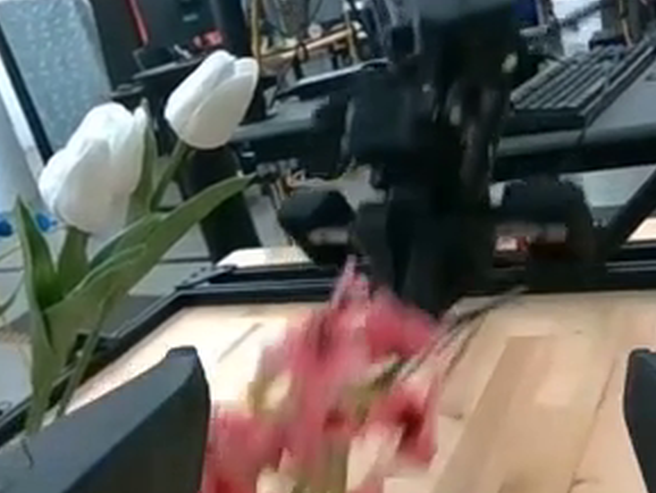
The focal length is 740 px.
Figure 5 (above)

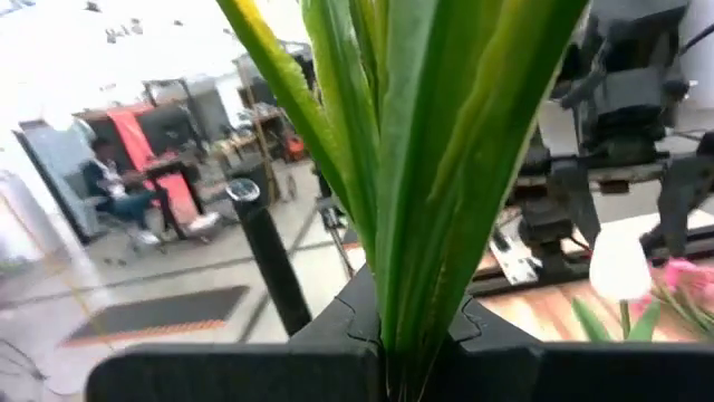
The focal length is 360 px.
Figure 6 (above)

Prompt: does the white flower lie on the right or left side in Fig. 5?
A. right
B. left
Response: B. left

